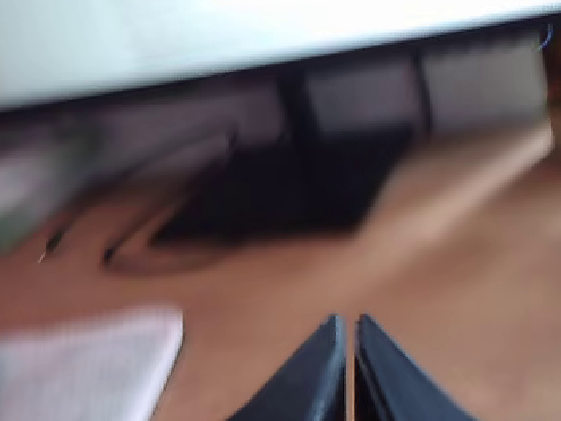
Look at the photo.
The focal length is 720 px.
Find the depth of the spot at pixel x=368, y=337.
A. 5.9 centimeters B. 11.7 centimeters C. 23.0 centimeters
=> B. 11.7 centimeters
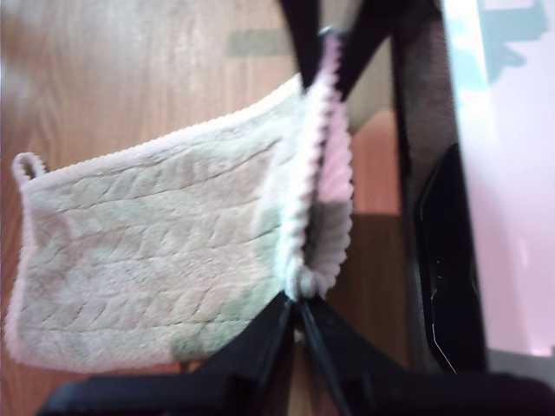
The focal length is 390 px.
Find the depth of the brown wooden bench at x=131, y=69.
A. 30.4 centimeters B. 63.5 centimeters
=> A. 30.4 centimeters
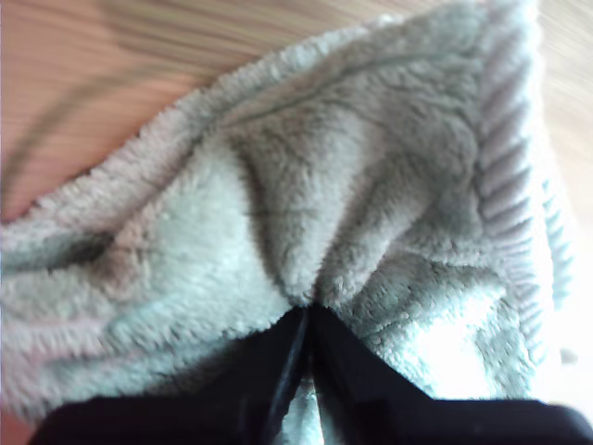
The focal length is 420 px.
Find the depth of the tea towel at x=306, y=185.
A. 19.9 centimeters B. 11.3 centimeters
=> B. 11.3 centimeters
